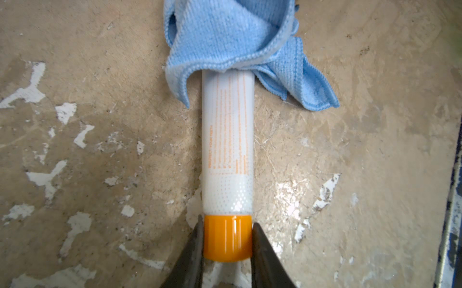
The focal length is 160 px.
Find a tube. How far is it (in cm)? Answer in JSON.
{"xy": [228, 87], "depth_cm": 10.7}
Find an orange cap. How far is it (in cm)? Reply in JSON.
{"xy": [227, 229], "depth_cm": 8.5}
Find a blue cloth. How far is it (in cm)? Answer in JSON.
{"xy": [222, 35], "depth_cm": 8.9}
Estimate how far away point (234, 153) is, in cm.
9.7
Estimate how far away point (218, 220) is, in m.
0.087
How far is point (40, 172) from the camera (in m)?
0.104
